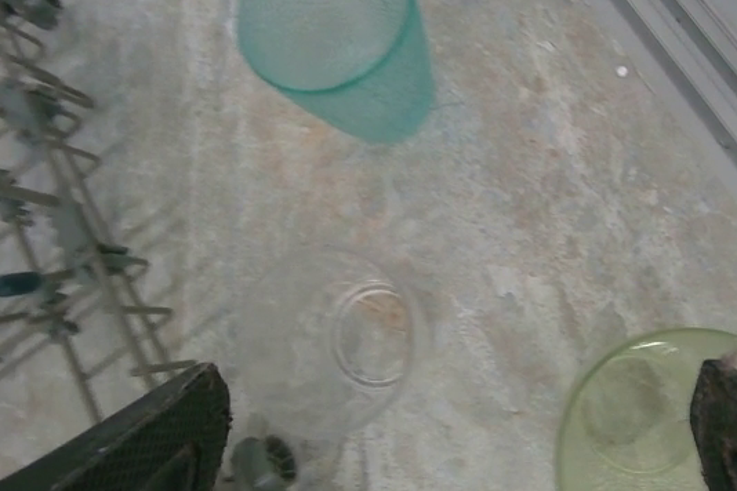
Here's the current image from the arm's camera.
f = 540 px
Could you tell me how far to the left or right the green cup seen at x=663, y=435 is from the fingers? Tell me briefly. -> Close to 4 in right.
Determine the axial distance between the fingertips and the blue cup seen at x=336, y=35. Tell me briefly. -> About 9 in.
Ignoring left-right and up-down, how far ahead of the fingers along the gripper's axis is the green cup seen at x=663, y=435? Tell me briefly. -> Approximately 4 in.
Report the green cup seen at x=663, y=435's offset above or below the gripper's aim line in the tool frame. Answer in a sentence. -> Go 5 in down.
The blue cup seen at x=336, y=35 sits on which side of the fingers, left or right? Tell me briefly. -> Left, I think.
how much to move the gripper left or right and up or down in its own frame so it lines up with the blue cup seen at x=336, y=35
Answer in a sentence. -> Move the gripper 3 in left and 1 in up.
